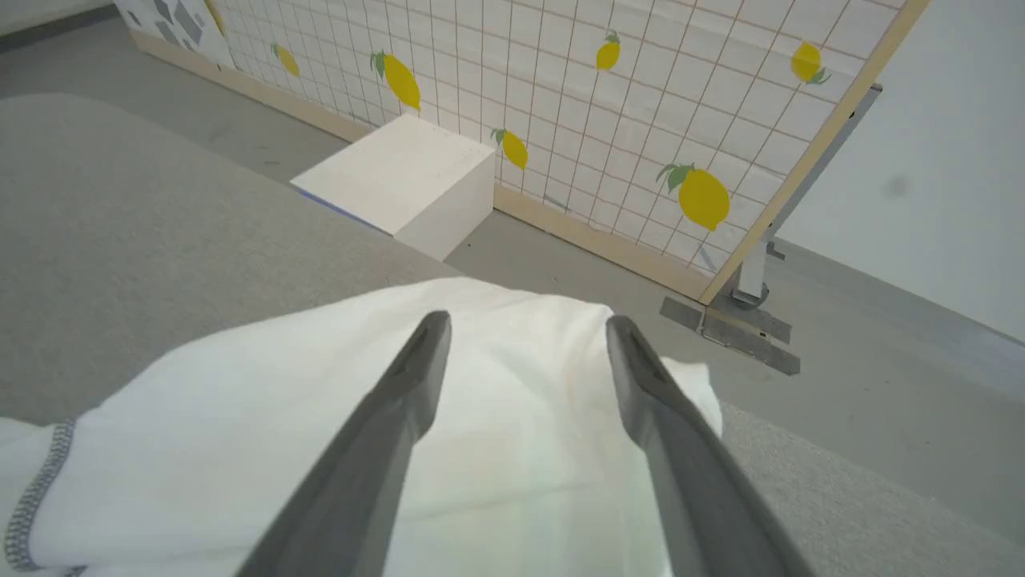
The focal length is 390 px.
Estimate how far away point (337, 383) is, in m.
0.181
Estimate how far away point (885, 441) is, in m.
0.613
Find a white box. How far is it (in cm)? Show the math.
Pixel: (399, 171)
Endpoints: (349, 144), (487, 216)
Apparent span = √((487 - 349)² + (216 - 144)²) = 156 px
Actual span ≈ 29.2 cm
Depth = focal length × actual span / apparent span = 390 × 29.2 / 156 = 73.0 cm
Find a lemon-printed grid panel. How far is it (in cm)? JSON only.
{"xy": [641, 79], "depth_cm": 53.8}
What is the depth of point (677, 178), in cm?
60.1
